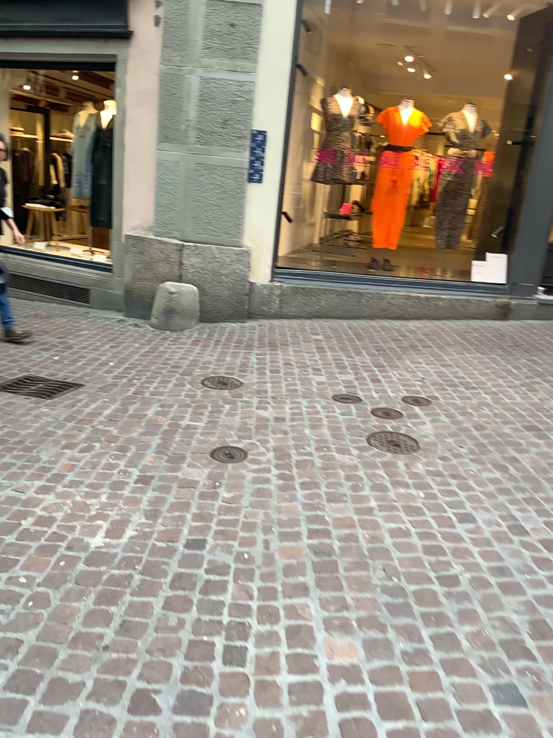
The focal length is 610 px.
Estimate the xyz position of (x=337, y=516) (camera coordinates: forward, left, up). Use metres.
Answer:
(2.66, -0.27, -0.67)

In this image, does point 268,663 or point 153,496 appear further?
point 153,496

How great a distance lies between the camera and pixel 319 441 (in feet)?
11.3

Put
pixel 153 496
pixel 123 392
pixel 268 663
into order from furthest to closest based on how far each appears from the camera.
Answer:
1. pixel 123 392
2. pixel 153 496
3. pixel 268 663

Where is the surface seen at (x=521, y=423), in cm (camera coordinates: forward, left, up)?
(376, -151, -38)

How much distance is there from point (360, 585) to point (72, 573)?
1024 millimetres

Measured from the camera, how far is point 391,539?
249 cm

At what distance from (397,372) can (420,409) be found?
731 mm

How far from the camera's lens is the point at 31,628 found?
1896 mm

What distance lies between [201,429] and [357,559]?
4.72 ft

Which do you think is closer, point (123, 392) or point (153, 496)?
point (153, 496)

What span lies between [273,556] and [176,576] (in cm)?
38

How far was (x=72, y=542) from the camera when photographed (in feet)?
7.75

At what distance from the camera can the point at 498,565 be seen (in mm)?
2348

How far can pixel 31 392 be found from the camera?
13.2 ft

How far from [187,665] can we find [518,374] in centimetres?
361

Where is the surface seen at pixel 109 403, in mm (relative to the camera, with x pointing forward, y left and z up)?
(3855, 1043, -268)

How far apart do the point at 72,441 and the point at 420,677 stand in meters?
2.20

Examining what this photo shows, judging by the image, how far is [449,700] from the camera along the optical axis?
1719 mm

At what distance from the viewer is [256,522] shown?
258 centimetres

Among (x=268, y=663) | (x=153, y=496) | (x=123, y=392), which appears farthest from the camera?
(x=123, y=392)

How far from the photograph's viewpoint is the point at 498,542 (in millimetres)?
2500
